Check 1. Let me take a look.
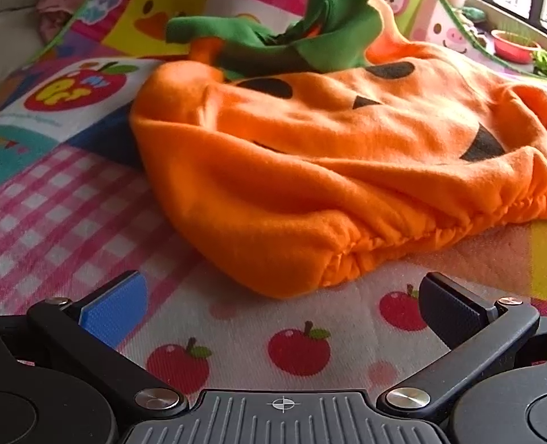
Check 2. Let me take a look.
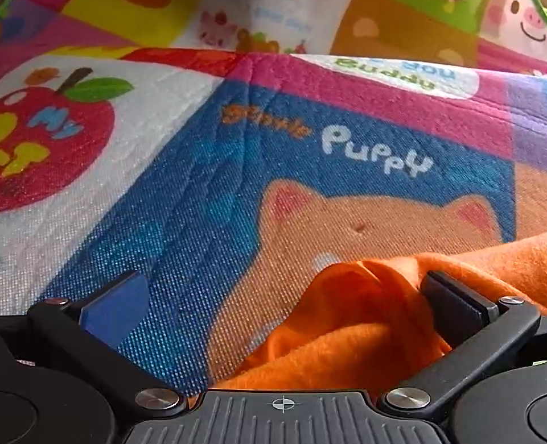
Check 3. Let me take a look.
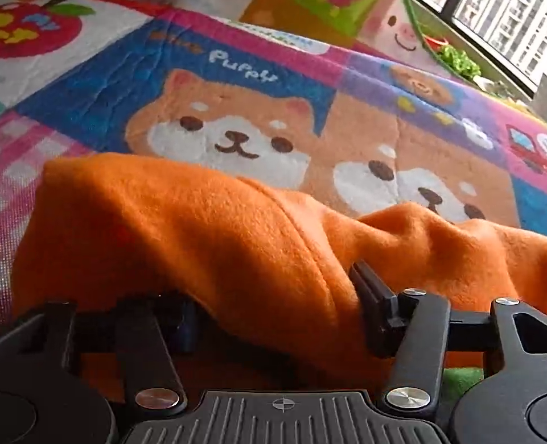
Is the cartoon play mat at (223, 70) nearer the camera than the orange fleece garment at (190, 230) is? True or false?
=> False.
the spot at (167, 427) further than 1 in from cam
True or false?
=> True.
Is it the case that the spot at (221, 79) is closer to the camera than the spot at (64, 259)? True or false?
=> False.
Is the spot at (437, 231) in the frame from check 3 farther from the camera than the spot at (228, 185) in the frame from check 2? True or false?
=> False.
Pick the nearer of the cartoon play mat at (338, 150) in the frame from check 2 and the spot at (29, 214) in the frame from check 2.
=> spot at (29, 214) in the frame from check 2
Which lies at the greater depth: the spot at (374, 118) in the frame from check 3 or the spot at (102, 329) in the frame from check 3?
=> spot at (374, 118) in the frame from check 3
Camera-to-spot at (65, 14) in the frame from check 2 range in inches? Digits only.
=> 19.9
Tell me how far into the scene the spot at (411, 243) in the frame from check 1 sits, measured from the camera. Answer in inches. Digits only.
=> 9.2
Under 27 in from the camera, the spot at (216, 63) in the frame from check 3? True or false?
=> True.
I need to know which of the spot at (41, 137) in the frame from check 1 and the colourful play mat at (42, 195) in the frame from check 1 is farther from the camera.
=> spot at (41, 137) in the frame from check 1
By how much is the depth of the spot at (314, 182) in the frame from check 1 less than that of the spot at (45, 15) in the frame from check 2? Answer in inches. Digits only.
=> 10.7
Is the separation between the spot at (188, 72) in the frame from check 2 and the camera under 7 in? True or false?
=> False.
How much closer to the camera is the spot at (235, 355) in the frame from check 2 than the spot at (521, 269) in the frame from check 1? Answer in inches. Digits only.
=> 3.6
